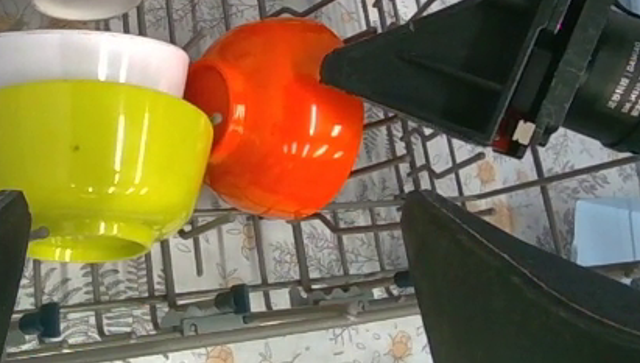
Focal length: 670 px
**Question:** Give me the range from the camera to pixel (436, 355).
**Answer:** 136 mm

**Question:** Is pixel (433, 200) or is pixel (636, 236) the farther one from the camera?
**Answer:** Pixel (636, 236)

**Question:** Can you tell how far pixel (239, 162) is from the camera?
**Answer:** 322 mm

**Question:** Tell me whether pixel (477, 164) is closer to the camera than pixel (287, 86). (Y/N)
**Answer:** N

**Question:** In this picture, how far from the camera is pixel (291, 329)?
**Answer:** 341 mm

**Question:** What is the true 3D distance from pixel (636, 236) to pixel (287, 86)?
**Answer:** 374 mm

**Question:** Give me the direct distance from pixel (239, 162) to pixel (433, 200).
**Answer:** 194 mm

